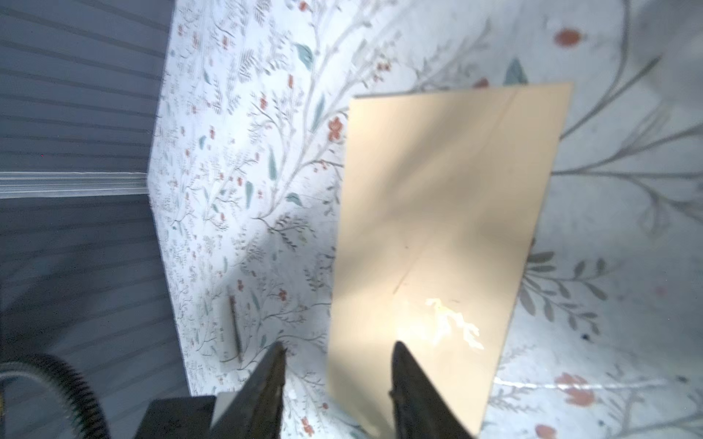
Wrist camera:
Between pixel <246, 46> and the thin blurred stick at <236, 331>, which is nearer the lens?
Pixel <246, 46>

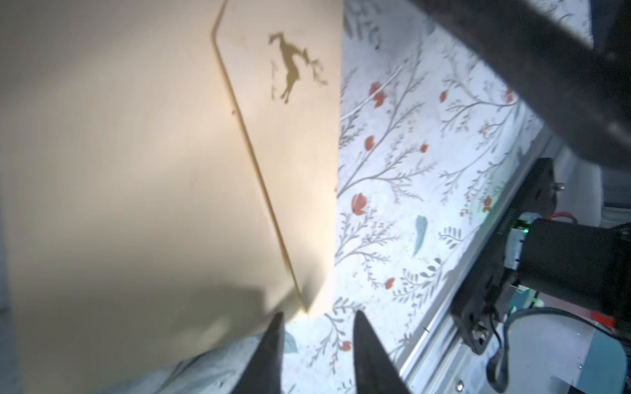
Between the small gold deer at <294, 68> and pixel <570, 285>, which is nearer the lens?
The small gold deer at <294, 68>

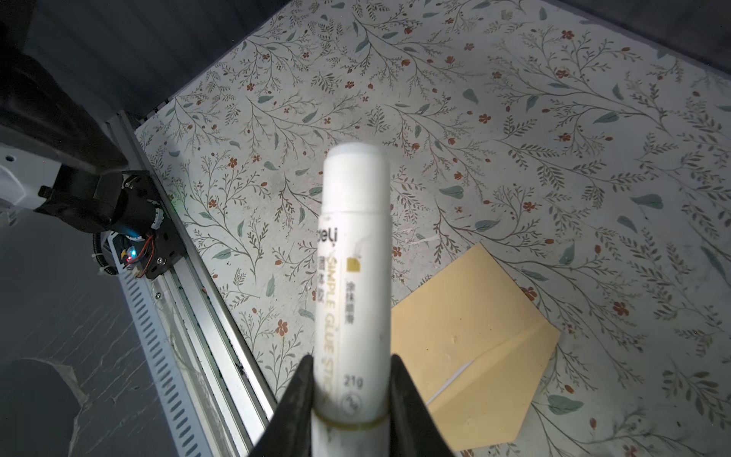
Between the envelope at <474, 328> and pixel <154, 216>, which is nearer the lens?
The envelope at <474, 328>

